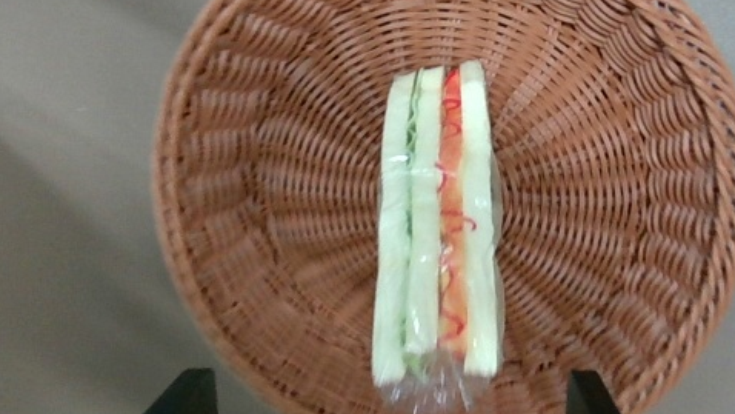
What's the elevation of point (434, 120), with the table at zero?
0.063 meters
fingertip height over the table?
0.187 meters
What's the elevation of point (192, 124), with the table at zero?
0.043 meters
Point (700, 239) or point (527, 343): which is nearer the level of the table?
point (527, 343)
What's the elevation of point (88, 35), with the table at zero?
0.000 meters
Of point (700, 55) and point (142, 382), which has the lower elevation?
point (142, 382)
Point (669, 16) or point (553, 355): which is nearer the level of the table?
point (553, 355)
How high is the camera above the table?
0.330 meters
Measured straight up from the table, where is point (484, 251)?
0.096 meters
